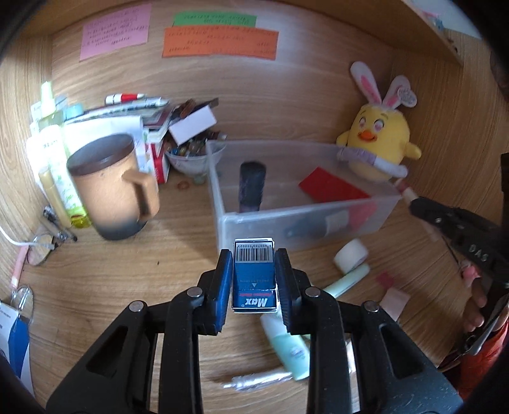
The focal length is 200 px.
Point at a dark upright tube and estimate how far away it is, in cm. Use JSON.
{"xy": [252, 186], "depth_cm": 19.3}
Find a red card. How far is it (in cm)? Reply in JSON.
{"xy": [331, 188], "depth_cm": 30.2}
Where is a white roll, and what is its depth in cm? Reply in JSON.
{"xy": [352, 256], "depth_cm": 19.1}
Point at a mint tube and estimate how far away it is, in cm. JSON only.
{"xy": [288, 349], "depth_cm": 12.5}
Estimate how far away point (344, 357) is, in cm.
3.9
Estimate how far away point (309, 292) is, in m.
0.074
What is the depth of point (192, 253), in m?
0.213
